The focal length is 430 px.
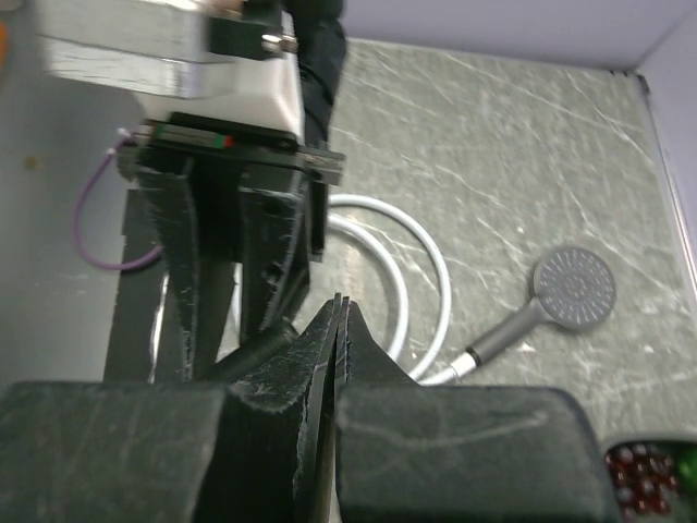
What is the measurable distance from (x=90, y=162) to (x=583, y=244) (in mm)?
722

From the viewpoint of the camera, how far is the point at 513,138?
0.70 m

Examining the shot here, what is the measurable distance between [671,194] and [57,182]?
0.94 meters

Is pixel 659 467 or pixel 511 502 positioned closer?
pixel 511 502

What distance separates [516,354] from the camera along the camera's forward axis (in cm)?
58.6

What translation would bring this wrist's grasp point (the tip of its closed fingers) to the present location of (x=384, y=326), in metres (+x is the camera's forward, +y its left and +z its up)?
(0.419, -0.043, -0.070)

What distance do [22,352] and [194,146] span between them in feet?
1.59

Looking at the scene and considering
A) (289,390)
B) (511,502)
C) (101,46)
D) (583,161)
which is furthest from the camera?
(583,161)

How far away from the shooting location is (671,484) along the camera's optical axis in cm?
52.1

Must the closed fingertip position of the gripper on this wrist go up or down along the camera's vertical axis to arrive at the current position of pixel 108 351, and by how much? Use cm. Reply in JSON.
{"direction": "down", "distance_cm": 9.0}

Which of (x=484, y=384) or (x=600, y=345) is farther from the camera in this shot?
(x=600, y=345)

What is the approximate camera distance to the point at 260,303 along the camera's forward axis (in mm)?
184

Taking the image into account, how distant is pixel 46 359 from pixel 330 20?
50.2cm

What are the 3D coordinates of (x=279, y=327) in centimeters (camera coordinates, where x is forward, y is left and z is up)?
(17.6, 3.2, -2.8)

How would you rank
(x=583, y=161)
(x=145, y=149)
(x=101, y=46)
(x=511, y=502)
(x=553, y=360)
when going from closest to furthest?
(x=511, y=502) → (x=101, y=46) → (x=145, y=149) → (x=553, y=360) → (x=583, y=161)

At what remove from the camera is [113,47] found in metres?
0.10

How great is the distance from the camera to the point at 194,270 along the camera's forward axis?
179 millimetres

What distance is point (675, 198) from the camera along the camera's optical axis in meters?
0.72

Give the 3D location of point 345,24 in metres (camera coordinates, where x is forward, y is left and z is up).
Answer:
(0.724, 0.018, 0.399)

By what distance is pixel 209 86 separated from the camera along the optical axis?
12.0 cm

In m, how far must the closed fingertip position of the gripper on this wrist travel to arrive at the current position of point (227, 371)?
0.06

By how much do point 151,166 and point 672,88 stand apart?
0.91m

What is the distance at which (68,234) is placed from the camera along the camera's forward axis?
535mm

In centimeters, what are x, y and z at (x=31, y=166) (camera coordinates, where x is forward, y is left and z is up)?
(55.5, 42.7, 12.2)

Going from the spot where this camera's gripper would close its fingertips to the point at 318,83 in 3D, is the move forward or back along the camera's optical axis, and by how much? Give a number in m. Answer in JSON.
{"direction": "forward", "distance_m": 0.065}

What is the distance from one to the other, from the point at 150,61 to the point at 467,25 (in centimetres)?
75.8
